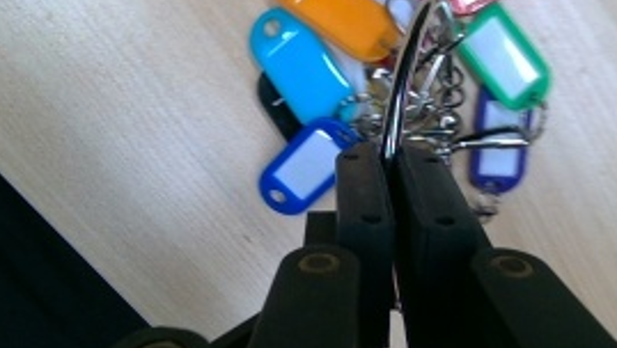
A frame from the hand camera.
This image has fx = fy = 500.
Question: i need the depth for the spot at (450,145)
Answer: 18.1 cm.

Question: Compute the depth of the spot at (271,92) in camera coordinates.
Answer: 17.9 cm.

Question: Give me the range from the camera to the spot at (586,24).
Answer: 17.9 cm.

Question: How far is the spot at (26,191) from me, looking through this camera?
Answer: 19.1 cm.

